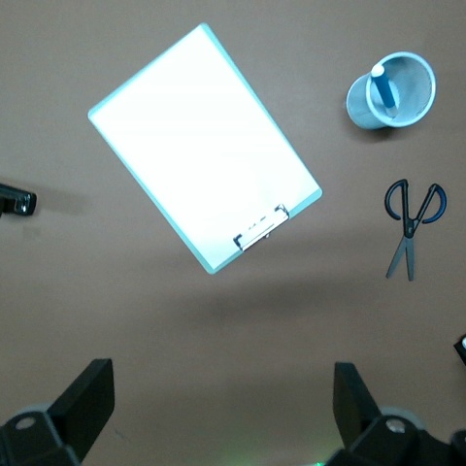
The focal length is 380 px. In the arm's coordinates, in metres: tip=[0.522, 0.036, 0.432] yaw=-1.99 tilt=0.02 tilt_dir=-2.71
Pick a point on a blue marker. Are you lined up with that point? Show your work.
Blue marker: pixel (378, 75)
Spot straight below the gripper: (238, 237)
Gap right in the picture ≈ 0.173 m
Gap up in the picture ≈ 0.212 m
Picture right, in the arm's axes = (cos(yaw), sin(yaw)) = (cos(-1.99), sin(-1.99)) = (-0.407, -0.913)
Picture up, in the arm's axes = (-sin(yaw), cos(yaw)) = (0.913, -0.407)
Move = gap right × picture right + gap up × picture up = 0.173 × (-0.407, -0.913) + 0.212 × (0.913, -0.407) = (0.123, -0.244) m
New position = tip + move = (0.522, 0.036) + (0.123, -0.244) = (0.645, -0.208) m
Length of the move = √(0.123² + (-0.244)²) = 0.273 m
Lined up (within 0.02 m)? 0.273 ≥ 0.02, so no
